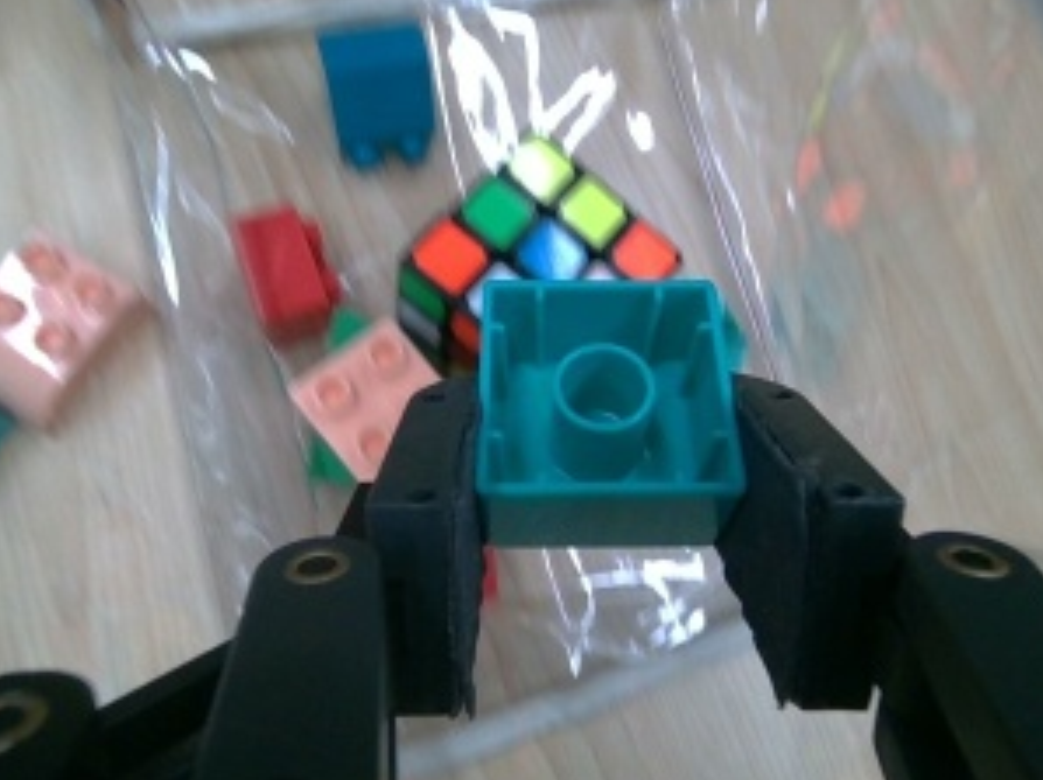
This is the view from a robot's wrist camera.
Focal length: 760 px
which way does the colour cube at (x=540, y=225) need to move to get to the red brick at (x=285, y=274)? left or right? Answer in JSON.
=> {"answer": "left"}
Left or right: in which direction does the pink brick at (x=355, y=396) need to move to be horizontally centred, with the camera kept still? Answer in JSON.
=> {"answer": "right"}
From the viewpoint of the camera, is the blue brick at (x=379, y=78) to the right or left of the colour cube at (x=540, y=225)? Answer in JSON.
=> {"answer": "left"}
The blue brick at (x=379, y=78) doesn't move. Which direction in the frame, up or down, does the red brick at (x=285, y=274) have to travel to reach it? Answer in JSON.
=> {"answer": "up"}
